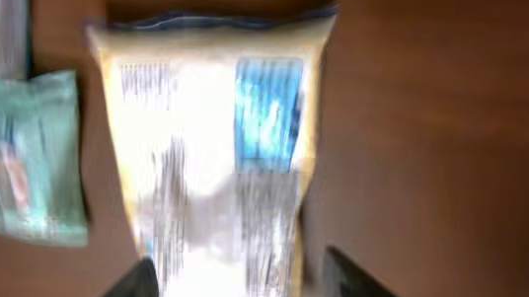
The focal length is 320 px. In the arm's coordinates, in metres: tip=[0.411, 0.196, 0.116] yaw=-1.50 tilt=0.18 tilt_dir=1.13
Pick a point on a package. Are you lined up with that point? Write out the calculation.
Package: pixel (22, 113)
Where the gripper would land: (257, 163)
Offset right in the picture ≈ -0.144 m
Offset up in the picture ≈ 0.026 m
Picture right, in the arm's axes = (cos(yaw), sin(yaw)) = (cos(-1.50), sin(-1.50)) = (0.071, -0.997)
Picture up, in the arm's axes = (-sin(yaw), cos(yaw)) = (0.997, 0.071)
Move = offset right · picture right + offset up · picture up = -0.144 · (0.071, -0.997) + 0.026 · (0.997, 0.071) = (0.016, 0.145) m
Target = tip + move = (0.411, 0.196) + (0.016, 0.145) = (0.427, 0.341) m
Length of the move = √(0.016² + 0.145²) = 0.146 m
Lined up (within 0.02 m)? 0.146 ≥ 0.02, so no
